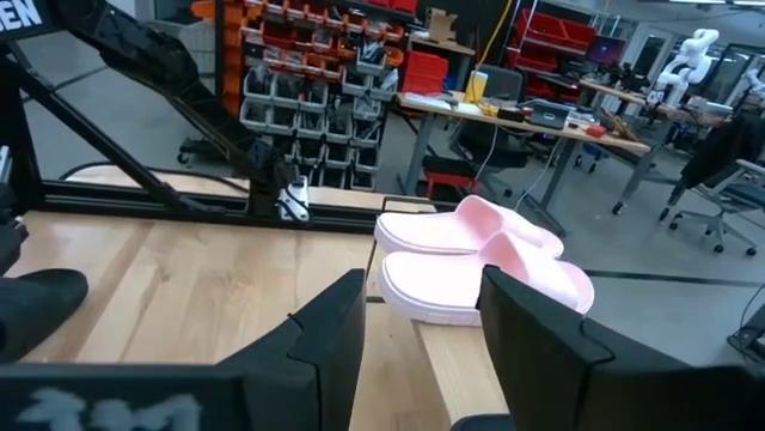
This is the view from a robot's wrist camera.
Am I, at my fingertips, closer than 20 cm to the pink slide seen at (x=456, y=232)? Answer yes or no. Answer: no
